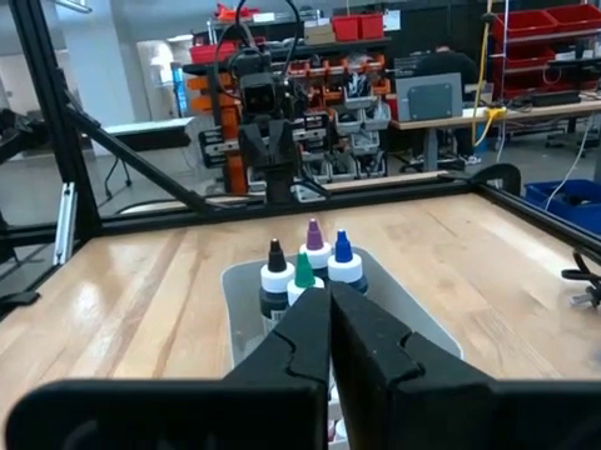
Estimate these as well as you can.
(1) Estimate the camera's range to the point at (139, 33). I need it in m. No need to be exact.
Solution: 4.4 metres.
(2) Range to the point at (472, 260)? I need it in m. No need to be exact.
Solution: 0.5 metres.
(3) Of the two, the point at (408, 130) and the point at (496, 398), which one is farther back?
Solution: The point at (408, 130).
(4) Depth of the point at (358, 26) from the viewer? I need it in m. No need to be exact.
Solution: 2.1 metres.
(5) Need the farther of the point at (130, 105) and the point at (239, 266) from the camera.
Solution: The point at (130, 105).
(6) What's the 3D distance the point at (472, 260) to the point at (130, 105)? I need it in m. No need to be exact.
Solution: 4.8 metres.
